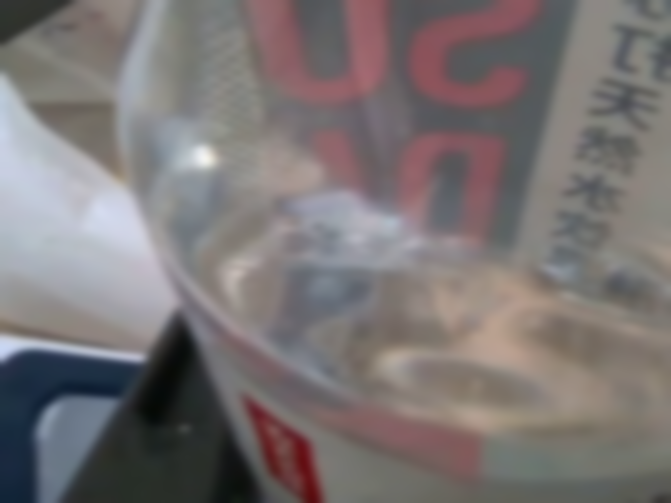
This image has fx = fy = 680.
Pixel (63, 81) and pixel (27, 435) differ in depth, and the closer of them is pixel (27, 435).
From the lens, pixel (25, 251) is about 19 cm away.
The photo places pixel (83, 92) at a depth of 31 cm.
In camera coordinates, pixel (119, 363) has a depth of 18 cm.
